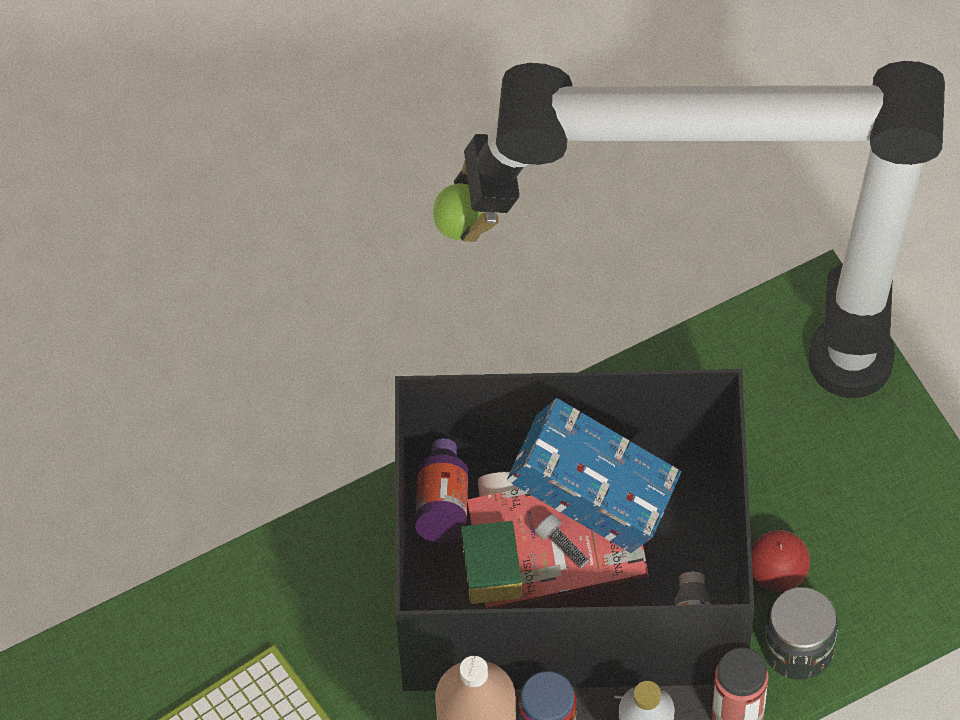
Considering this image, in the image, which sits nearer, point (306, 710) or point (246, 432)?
point (306, 710)

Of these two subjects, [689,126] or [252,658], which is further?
[252,658]

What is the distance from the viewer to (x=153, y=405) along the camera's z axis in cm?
540.3

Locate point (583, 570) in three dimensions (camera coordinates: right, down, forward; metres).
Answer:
(0.119, 0.243, 4.431)

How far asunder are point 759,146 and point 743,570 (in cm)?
130.1

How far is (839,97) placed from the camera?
4.143m

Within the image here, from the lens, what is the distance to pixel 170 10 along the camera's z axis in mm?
5708

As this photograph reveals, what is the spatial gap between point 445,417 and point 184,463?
927 mm

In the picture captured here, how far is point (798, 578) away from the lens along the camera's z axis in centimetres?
449.3

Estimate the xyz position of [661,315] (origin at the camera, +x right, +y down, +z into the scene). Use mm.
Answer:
(257, -63, 5454)

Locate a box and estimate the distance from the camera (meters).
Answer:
(594, 476), 4.363 meters

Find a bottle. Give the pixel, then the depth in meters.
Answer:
(441, 493), 4.450 meters

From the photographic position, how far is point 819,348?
464.4 centimetres

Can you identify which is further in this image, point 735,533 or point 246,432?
point 246,432

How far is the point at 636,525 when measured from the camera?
4.362 metres

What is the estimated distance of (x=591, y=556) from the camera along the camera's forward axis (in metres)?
4.433

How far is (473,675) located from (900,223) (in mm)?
709

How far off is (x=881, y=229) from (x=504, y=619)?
1.999ft

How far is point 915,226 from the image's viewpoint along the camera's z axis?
5.513 meters
